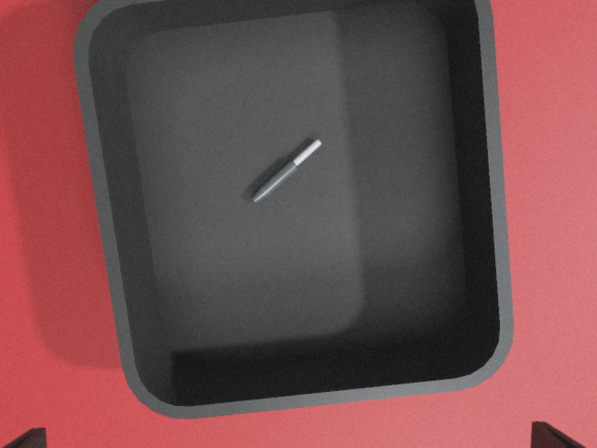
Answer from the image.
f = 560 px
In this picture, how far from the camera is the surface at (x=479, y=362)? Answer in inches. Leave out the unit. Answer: 10.3
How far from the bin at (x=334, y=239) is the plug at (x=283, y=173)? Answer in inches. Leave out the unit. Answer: 1.8
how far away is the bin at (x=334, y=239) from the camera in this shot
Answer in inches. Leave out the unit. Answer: 11.9
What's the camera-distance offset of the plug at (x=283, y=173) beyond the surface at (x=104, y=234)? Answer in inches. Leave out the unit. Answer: 1.6
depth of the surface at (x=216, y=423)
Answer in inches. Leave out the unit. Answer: 12.5
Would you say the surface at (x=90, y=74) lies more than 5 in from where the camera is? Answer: yes
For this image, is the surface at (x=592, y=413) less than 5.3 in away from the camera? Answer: no
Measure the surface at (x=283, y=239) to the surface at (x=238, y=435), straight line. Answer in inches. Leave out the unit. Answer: 4.6
